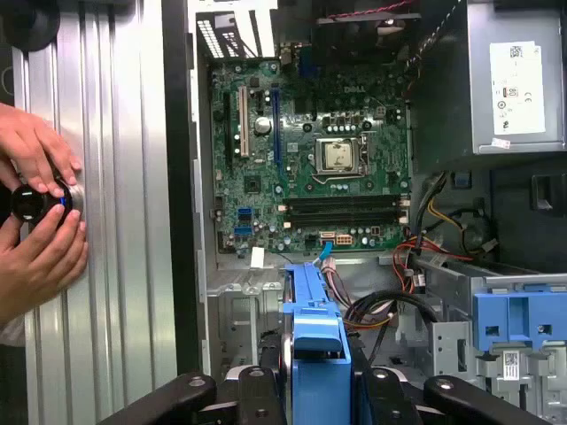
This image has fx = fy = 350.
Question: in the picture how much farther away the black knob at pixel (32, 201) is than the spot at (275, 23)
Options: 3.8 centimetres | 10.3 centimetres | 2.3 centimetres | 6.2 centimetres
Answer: 6.2 centimetres

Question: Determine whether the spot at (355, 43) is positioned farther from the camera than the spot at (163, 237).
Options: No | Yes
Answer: No

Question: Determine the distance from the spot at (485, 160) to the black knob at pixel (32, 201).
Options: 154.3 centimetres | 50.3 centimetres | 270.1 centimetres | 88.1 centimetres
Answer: 50.3 centimetres

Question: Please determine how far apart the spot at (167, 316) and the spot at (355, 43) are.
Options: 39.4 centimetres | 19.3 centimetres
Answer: 39.4 centimetres

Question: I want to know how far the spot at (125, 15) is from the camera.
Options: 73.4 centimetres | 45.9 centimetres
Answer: 45.9 centimetres

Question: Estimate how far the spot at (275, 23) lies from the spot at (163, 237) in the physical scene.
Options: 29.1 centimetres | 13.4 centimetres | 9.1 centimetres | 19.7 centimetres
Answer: 29.1 centimetres

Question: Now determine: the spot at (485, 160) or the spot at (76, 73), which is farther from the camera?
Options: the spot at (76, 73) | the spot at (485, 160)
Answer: the spot at (76, 73)

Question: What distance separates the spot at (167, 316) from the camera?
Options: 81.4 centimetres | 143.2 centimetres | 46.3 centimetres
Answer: 46.3 centimetres

